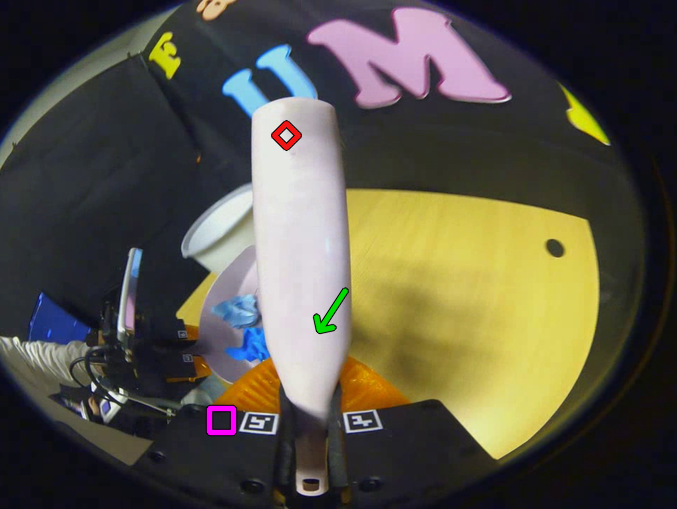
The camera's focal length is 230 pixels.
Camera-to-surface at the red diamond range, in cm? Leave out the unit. 7.5
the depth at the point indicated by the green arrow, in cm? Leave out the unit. 8.0
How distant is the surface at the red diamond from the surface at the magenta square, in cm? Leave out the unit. 12.3
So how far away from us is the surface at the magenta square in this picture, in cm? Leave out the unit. 5.0
